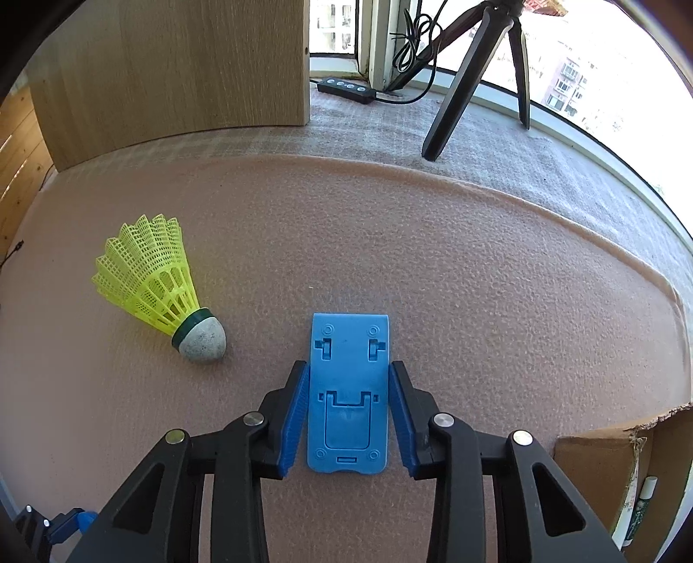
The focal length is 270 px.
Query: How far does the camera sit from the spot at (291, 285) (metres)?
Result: about 0.142 m
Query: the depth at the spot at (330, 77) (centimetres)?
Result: about 23.6 cm
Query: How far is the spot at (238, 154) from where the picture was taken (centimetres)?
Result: about 19.0 cm
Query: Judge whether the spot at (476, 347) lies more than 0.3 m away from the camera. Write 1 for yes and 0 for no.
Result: 0
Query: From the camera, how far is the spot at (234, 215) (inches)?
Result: about 6.3 in
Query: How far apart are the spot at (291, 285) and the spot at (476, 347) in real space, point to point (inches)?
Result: about 4.1 in
